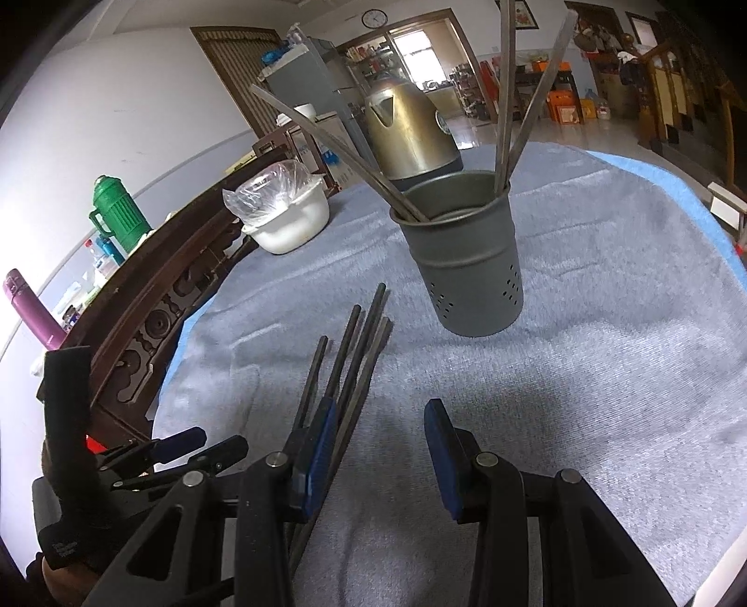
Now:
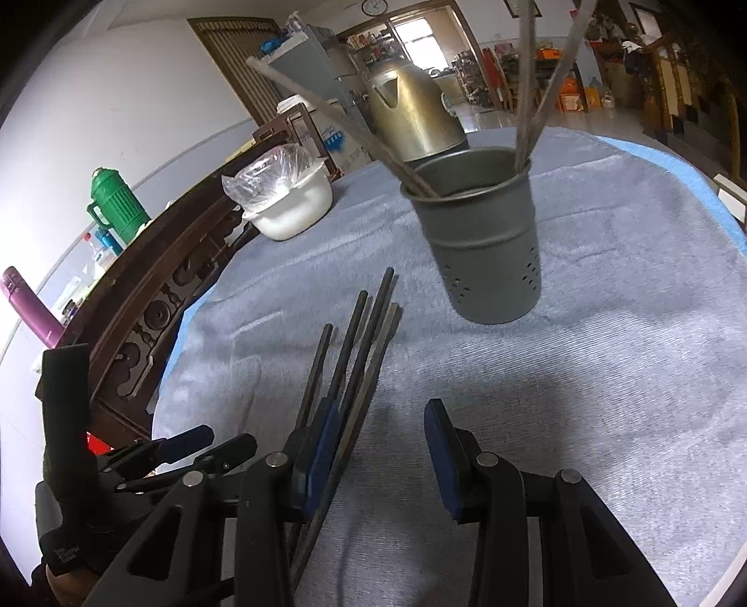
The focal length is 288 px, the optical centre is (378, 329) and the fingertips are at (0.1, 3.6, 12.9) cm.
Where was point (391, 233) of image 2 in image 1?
[385, 249]
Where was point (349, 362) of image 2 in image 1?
[342, 371]
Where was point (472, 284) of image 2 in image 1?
[455, 300]
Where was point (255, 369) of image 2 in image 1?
[254, 378]
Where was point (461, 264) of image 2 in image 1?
[445, 282]
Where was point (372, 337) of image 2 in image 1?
[364, 349]
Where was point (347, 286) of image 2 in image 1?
[342, 301]
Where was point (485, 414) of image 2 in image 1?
[468, 420]
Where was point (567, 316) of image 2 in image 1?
[546, 329]
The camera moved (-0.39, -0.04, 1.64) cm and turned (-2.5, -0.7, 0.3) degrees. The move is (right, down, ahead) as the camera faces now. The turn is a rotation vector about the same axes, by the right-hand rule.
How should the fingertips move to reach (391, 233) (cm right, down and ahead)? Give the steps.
In image 1: (385, 249)
Lens distortion: small
Without the rotation = (385, 249) rotated by (2.5, 0.7, -0.3) degrees = (388, 235)
Shift in x = 388 - 391 = -3 px, too small to triangulate
Depth: about 33.0 cm
Right of the camera: about 1.6 cm
Down from the camera: about -11.4 cm
Offset = (right, down, depth) - fingertips = (1.6, -11.4, 33.0) - (0.1, 3.6, 12.9) = (1.5, -15.0, 20.1) cm
Between the fingers? no
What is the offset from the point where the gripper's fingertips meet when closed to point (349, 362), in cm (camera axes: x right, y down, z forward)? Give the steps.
In image 1: (342, 371)
Lens distortion: small
Without the rotation = (342, 371) rotated by (2.5, 0.7, -0.3) degrees = (346, 358)
Shift in y = 358 - 362 = -4 px, too small to triangulate
Depth: about 22.3 cm
Right of the camera = (x - centre x) * depth / focal length = (349 - 378) * 22.3 / 288 = -2.2 cm
Down from the camera = (y - centre y) * depth / focal length = (362 - 329) * 22.3 / 288 = 2.6 cm
Offset = (right, down, depth) - fingertips = (-2.2, 2.6, 22.3) - (0.1, 3.6, 12.9) = (-2.3, -1.0, 9.4) cm
Between the fingers? no
